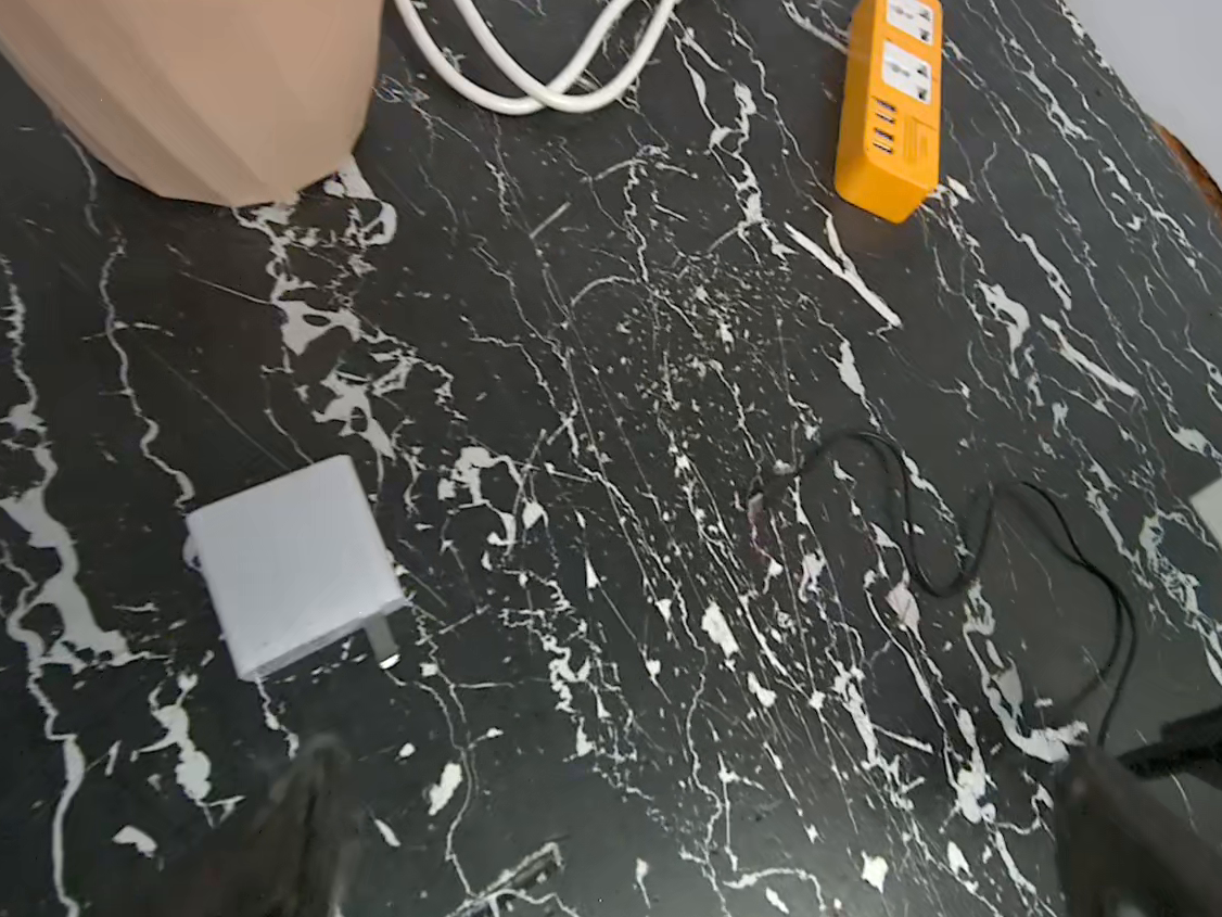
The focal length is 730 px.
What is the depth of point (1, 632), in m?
0.221
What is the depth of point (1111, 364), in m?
0.445
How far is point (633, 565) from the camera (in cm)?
29.5
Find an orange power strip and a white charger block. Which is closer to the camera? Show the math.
Orange power strip: pixel (887, 176), depth ≈ 39.9 cm
White charger block: pixel (301, 573), depth ≈ 23.2 cm
Comparison: 23.2 < 39.9
Closer: white charger block
